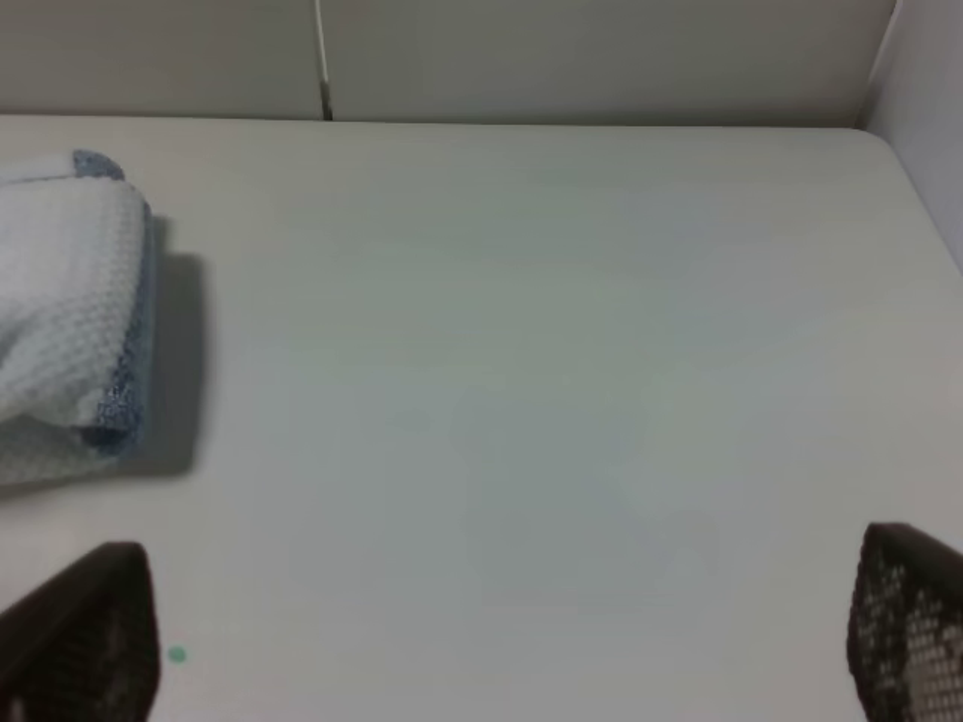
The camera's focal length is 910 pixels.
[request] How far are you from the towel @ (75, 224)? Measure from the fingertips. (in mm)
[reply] 420
